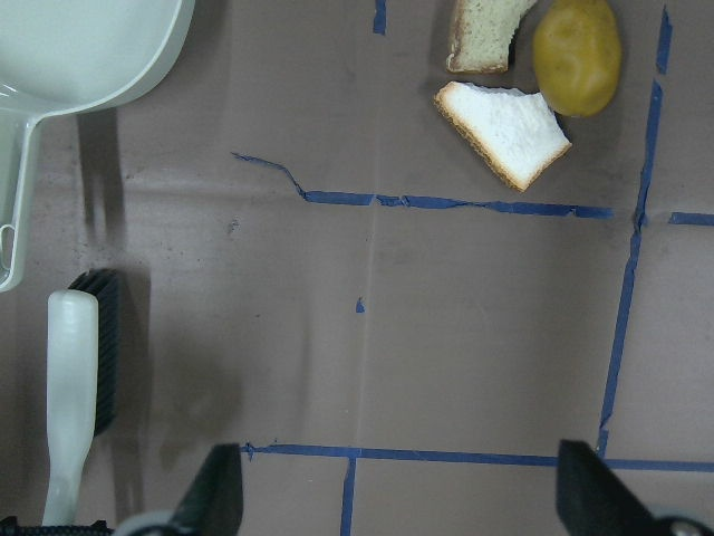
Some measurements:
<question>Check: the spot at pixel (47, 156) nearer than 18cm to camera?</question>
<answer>No</answer>
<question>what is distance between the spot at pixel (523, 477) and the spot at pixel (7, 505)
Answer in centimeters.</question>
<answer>50.5cm</answer>
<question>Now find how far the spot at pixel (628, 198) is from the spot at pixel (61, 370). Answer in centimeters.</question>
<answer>49.6cm</answer>
